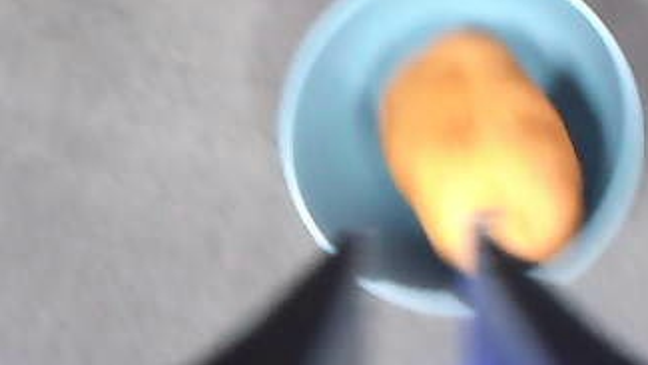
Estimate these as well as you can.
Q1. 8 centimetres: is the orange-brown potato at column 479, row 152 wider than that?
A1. No.

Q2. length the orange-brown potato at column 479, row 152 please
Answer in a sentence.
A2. It's about 8.3 centimetres long.

